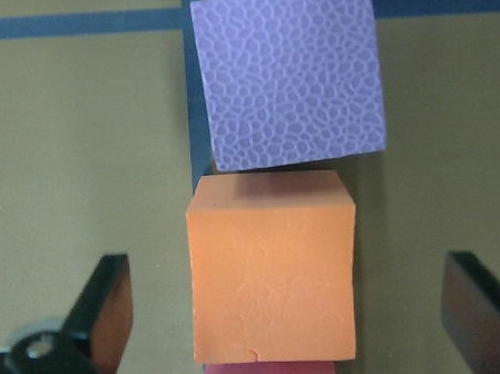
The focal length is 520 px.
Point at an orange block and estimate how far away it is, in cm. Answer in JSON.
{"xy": [270, 235], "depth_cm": 18.7}
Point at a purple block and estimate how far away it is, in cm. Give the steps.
Pixel: (287, 53)
Edges: (204, 87), (378, 60)
Size in pixels = sqrt((378 - 204)**2 + (87 - 60)**2) = 176 px
True size ~ 5.9 cm
Distance = focal length * true size / size in pixels = 520 * 5.9 / 176 = 17.4 cm
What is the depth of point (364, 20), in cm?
17.1
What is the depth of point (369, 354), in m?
0.259
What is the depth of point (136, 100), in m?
0.243
